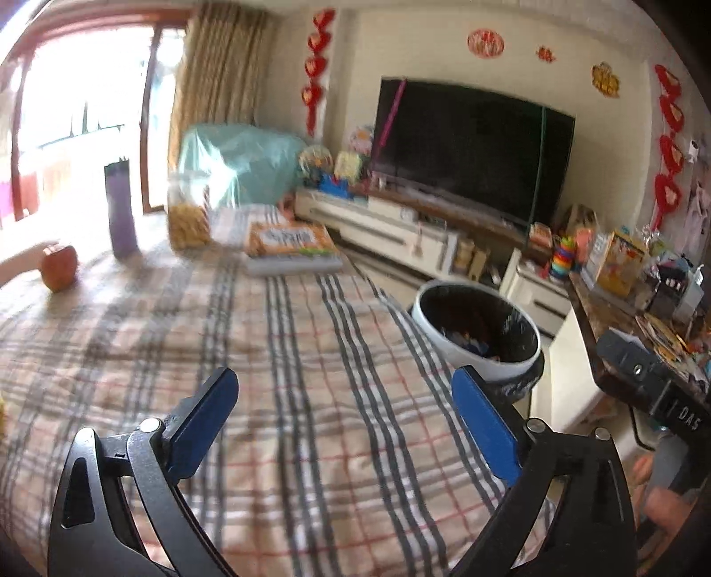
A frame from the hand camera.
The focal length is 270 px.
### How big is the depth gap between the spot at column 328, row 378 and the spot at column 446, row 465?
7.8 cm farther.

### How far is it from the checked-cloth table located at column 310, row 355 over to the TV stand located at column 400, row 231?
They're about 134.8 cm apart.

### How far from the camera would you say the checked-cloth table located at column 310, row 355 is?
Depth: 28.9 cm.

